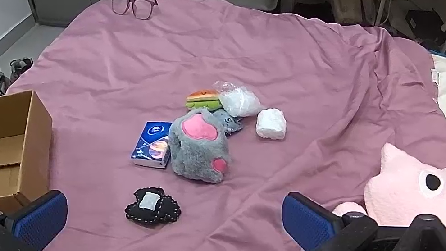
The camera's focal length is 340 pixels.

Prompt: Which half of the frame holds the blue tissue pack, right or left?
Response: left

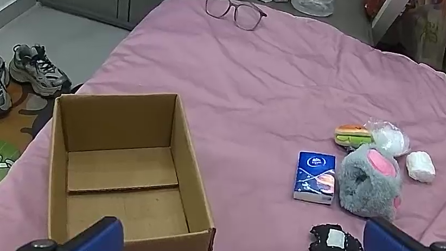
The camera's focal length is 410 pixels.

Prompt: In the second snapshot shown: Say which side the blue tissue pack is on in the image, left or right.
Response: right

